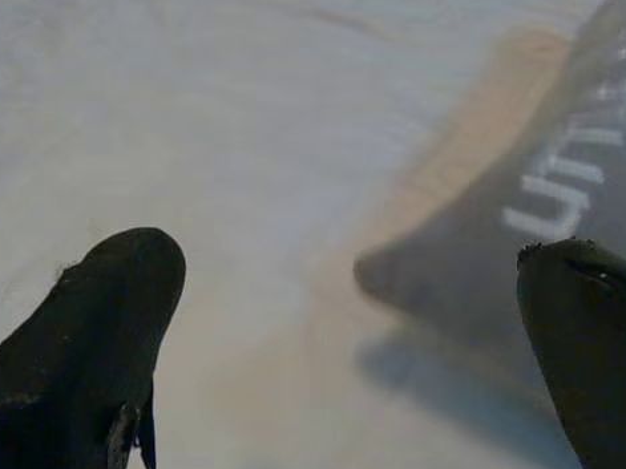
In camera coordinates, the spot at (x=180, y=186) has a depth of 0.381 m.
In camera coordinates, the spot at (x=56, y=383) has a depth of 0.061 m.
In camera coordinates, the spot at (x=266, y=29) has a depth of 0.533 m.
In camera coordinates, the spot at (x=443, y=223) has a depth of 0.211 m.
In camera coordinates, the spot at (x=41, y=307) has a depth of 0.073 m.
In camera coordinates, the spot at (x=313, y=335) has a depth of 0.292 m.
